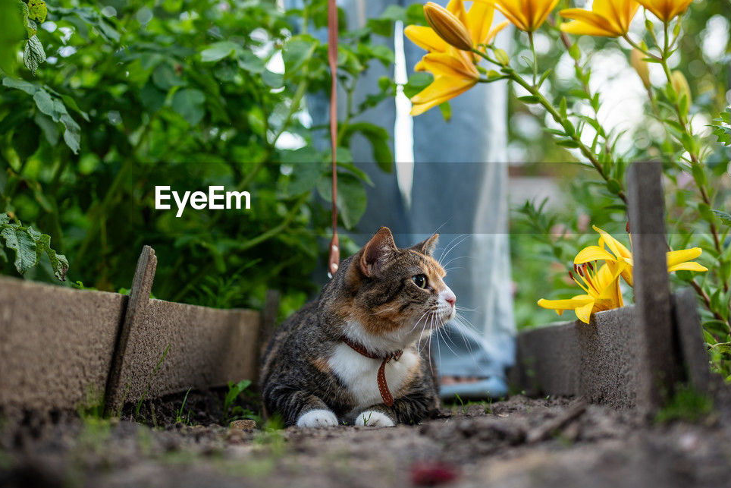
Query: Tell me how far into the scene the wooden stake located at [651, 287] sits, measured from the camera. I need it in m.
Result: Approximately 0.942 meters
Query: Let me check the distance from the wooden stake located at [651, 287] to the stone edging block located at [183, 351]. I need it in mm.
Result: Approximately 684 millimeters
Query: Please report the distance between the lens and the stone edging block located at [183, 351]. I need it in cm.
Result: Approximately 134.5 centimeters
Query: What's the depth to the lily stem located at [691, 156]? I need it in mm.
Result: Approximately 1135 millimeters
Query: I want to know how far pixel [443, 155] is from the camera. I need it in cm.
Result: Approximately 164.4 centimeters
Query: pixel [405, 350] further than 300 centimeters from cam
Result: No
